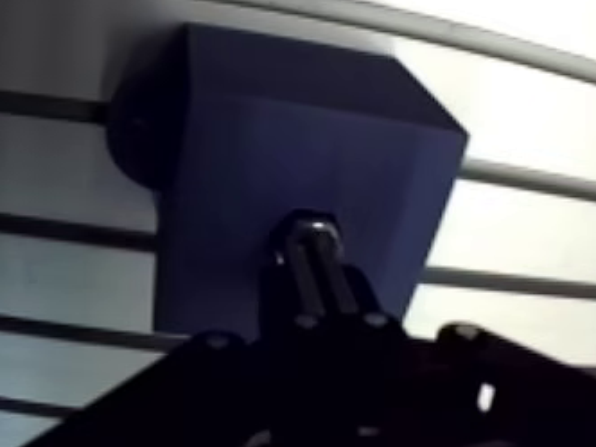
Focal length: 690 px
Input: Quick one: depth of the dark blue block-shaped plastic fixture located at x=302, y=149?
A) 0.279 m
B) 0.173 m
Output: B) 0.173 m
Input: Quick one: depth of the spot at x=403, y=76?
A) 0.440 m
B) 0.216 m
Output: B) 0.216 m
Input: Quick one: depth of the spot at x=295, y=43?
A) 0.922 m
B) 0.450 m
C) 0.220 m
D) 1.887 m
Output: C) 0.220 m
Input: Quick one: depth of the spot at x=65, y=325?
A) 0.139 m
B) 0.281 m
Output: B) 0.281 m
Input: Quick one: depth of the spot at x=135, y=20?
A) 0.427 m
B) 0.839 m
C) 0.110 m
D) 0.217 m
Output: D) 0.217 m
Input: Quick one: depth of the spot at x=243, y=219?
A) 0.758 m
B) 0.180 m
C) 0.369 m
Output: B) 0.180 m
